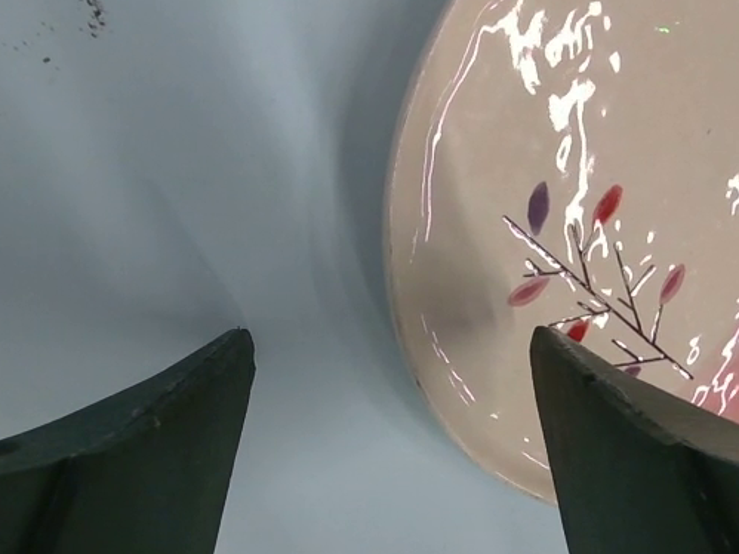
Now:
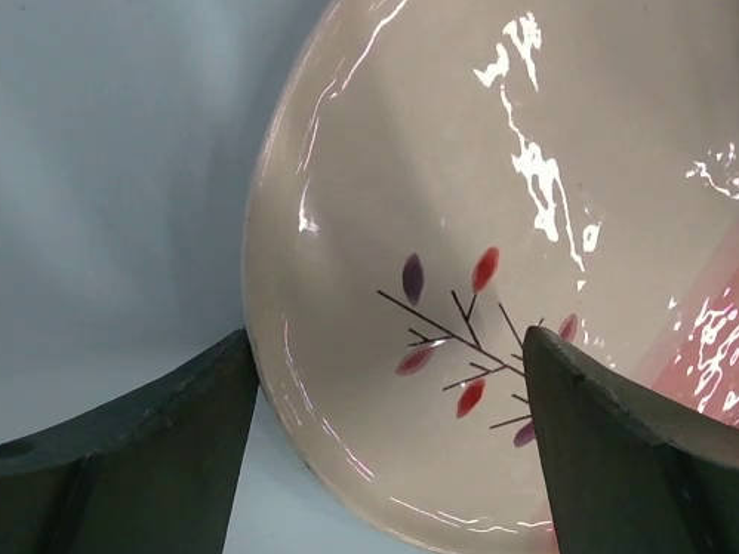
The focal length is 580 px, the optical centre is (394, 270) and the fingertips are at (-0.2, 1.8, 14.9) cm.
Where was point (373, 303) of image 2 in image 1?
[497, 227]
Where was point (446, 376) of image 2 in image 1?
[554, 312]
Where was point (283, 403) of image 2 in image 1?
[404, 316]
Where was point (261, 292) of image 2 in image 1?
[398, 202]
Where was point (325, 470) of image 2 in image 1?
[431, 390]
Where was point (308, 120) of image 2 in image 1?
[471, 29]
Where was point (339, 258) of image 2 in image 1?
[472, 178]
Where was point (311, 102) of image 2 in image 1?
[476, 10]
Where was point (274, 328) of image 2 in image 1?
[406, 237]
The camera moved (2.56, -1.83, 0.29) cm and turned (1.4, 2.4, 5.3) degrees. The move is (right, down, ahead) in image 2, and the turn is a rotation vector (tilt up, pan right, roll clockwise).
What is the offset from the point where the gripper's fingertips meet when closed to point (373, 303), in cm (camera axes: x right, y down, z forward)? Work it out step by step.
Match in image 1: (497, 227)
Lens distortion: small
With the camera's turn undone = (497, 227) rotated by (-1.4, -2.4, -5.3) degrees = (468, 233)
Shift in x = 468 - 373 = 95 px
Pixels from centre = 468 - 394 = 74 px
Depth = (focal length * move right - pixels from centre * move ahead) / shift = (580 * 2.56 - 74 * 0.29) / 95 = (1484.8 - 21.46) / 95 = 1463.34 / 95 = 15.4 cm
Right of the camera = (x - centre x) * depth / focal length = (373 - 394) * 15.4 / 580 = -0.6 cm
Down from the camera = (y - centre y) * depth / focal length = (303 - 270) * 15.4 / 580 = 0.9 cm
Offset = (right, down, depth) - fingertips = (-0.6, 0.9, 15.4) - (-0.2, 1.8, 14.9) = (-0.4, -0.9, 0.5) cm
Would the fingertips close on that exact spot? maybe
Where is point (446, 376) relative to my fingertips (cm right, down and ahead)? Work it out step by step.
Match in image 1: (554, 312)
Lens distortion: small
With the camera's turn undone = (554, 312) rotated by (-1.4, -2.4, -5.3) degrees = (532, 312)
Shift in x = 532 - 446 = 86 px
Pixels from centre = 532 - 394 = 138 px
Depth = (focal length * move right - pixels from centre * move ahead) / shift = (580 * 2.56 - 138 * 0.29) / 86 = (1484.8 - 40.02) / 86 = 1444.78 / 86 = 16.8 cm
Right of the camera = (x - centre x) * depth / focal length = (446 - 394) * 16.8 / 580 = 1.5 cm
Down from the camera = (y - centre y) * depth / focal length = (376 - 270) * 16.8 / 580 = 3.1 cm
Offset = (right, down, depth) - fingertips = (1.5, 3.1, 16.8) - (-0.2, 1.8, 14.9) = (1.7, 1.3, 1.9) cm
Would the fingertips close on that exact spot? no
